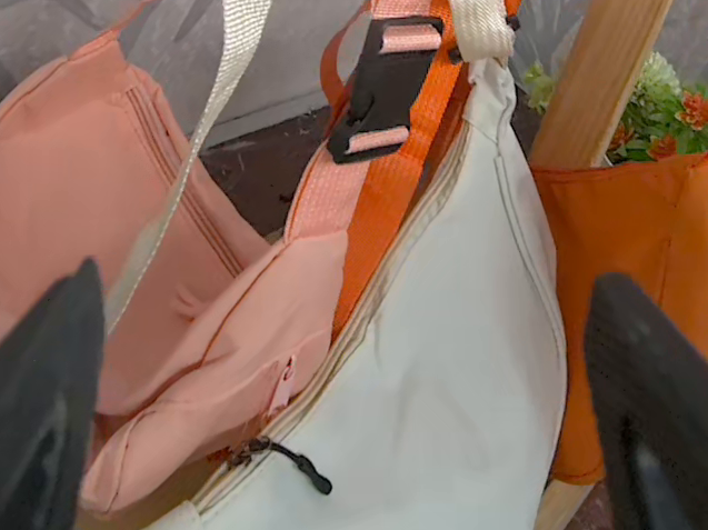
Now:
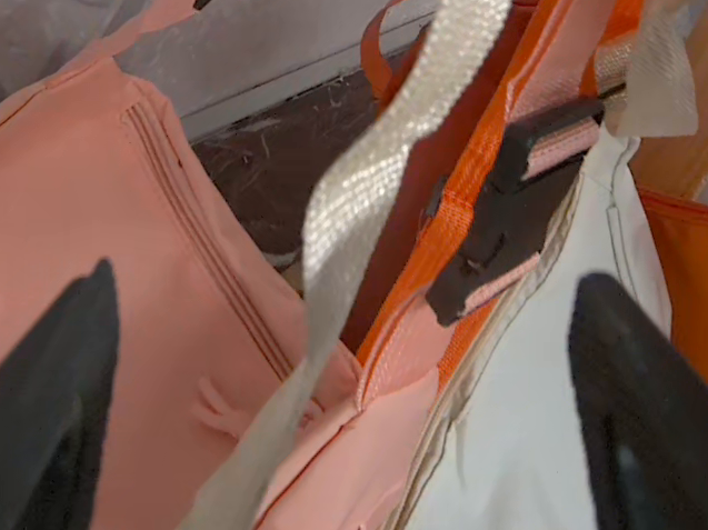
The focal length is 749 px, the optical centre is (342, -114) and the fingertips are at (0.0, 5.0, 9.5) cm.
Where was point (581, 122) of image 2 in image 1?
[426, 26]
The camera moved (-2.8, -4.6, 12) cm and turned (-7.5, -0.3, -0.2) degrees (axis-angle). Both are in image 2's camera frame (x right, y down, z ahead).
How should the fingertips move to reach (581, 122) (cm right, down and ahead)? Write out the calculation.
Match in image 1: (426, 26)
Lens distortion: small
Corrected for the turn = (426, 26) rotated by (7.5, 0.3, 0.2) degrees = (428, -73)
Parallax in y = -73 − 122 = -195 px
Pixels from centre = -73 − (-114) = 41 px
Depth = (focal length × move down − pixels from centre × move ahead) ÷ parallax = (749 × (-4.6) − 41 × 12) ÷ (-195) = (-3445.4 − 492) ÷ (-195) = -3937.4 ÷ (-195) = 20.2 cm
Right of the camera ≈ 6.5 cm
Down from the camera ≈ 6.0 cm
From the fingertips = (right, down, depth) − fingertips = (6.5, 6.0, 20.2) − (0.0, 5.0, 9.5) = (6.5, 1.0, 10.7) cm
Between the fingers? no
